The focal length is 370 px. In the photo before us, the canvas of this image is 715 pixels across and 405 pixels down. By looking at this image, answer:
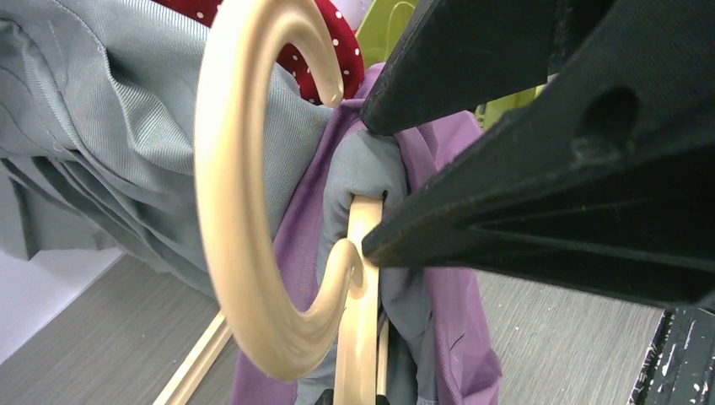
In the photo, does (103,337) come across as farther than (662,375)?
Yes

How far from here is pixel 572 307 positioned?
1.399 ft

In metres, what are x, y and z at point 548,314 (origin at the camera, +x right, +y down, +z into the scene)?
(0.227, 0.130, 0.429)

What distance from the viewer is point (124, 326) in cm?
51.2

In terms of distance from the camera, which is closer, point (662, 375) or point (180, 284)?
point (662, 375)

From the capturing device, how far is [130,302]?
519 mm

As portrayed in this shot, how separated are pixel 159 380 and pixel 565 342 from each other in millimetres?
517

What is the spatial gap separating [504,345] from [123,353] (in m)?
0.508

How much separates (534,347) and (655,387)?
12.4 cm

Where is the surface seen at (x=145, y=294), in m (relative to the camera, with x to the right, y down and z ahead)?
(-0.304, 0.128, 0.520)

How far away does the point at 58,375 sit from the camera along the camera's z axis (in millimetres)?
507

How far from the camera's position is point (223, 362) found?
0.478m

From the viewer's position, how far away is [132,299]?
520 mm

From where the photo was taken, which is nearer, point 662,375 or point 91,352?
point 662,375

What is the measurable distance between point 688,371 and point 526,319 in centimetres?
16.7

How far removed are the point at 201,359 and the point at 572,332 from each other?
46.7 cm

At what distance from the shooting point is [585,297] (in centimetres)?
42.7

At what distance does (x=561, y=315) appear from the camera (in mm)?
426

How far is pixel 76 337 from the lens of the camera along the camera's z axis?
518 mm

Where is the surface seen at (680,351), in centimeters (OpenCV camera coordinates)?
(35.6, 16.1, 39.6)

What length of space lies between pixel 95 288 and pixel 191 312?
0.162 meters
